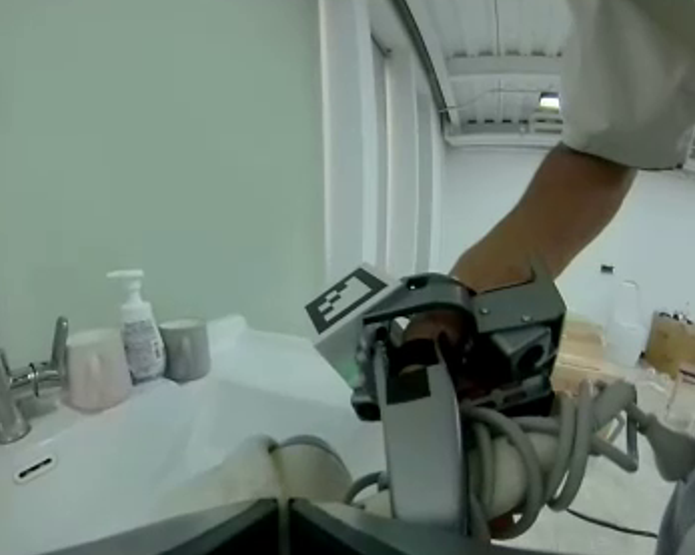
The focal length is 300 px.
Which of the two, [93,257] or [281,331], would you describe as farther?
[281,331]

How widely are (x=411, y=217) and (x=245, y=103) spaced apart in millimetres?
1712

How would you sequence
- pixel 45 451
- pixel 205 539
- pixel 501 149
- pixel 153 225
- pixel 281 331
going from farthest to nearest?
pixel 501 149 → pixel 281 331 → pixel 153 225 → pixel 45 451 → pixel 205 539

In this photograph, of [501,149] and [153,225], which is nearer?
[153,225]

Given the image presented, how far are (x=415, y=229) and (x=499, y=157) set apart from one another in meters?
2.504

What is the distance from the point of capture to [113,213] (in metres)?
0.512

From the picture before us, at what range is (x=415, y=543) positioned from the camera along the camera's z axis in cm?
6.0

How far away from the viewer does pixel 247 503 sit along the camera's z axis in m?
0.077

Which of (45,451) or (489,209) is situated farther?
(489,209)

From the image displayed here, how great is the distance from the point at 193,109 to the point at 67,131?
0.354 m

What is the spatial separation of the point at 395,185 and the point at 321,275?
4.313ft

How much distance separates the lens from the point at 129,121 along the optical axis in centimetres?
54.4

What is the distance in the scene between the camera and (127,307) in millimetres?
349

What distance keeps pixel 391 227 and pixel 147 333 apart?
87.47 inches

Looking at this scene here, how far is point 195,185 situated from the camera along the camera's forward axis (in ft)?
2.382

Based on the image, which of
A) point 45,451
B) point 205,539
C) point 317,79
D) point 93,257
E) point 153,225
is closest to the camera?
point 205,539

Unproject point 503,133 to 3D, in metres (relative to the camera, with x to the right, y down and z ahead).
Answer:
(2.046, -1.914, 3.886)

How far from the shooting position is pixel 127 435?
281 millimetres

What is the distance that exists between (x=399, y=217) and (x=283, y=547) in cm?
246.0

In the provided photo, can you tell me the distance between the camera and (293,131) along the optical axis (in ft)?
3.870

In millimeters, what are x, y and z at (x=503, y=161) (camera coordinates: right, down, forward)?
(2065, -1573, 3995)

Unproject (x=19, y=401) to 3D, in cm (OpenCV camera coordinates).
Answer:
(-37.1, 12.0, 19.7)

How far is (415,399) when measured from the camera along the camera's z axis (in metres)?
0.115
